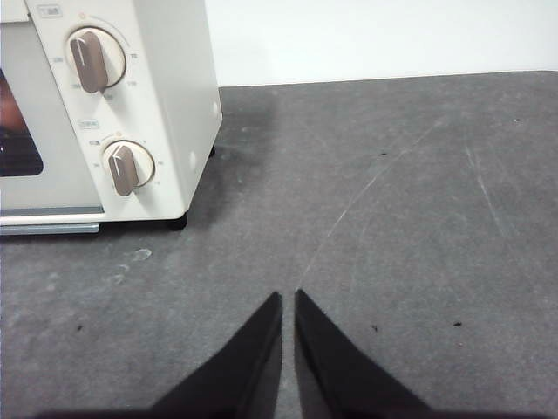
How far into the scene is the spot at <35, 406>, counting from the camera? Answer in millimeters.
From the lens, the spot at <35, 406> is about 219 millimeters away.

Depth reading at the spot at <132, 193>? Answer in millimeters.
The spot at <132, 193> has a depth from the camera of 301 millimeters.

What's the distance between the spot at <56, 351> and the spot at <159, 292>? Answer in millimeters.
The vector from the spot at <56, 351> to the spot at <159, 292> has a length of 71 millimeters.

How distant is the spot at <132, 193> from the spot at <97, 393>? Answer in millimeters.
The actual distance between the spot at <97, 393> and the spot at <132, 193> is close to 140 millimeters.

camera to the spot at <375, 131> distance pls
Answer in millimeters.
In camera coordinates, the spot at <375, 131> has a depth of 505 millimeters.

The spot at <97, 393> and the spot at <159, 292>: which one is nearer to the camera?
For the spot at <97, 393> versus the spot at <159, 292>, closer to the camera is the spot at <97, 393>.

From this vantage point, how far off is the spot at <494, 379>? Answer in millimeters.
The spot at <494, 379> sits 222 millimeters from the camera.

